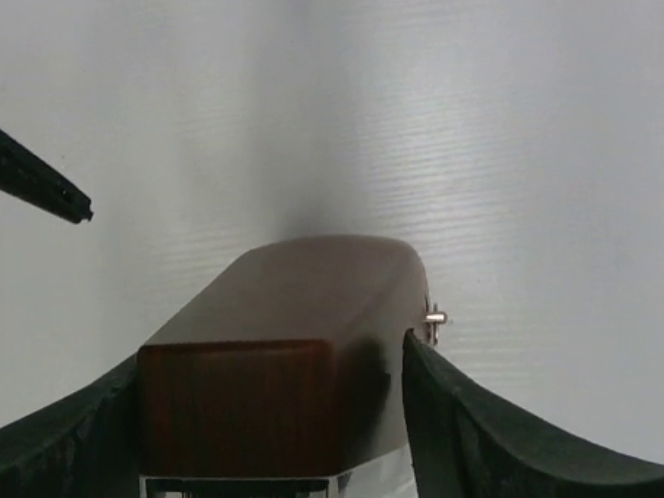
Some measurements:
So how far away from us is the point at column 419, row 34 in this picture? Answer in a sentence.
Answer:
The depth is 30.9cm.
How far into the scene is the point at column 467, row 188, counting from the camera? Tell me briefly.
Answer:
About 29.8cm.
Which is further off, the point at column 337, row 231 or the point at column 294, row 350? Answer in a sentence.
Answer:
I'd go with the point at column 337, row 231.
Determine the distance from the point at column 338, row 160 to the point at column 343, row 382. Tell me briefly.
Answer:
20.9cm or so.
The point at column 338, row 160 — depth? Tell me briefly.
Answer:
30.7cm from the camera.
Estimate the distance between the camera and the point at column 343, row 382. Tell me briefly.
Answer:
11.1cm or so.
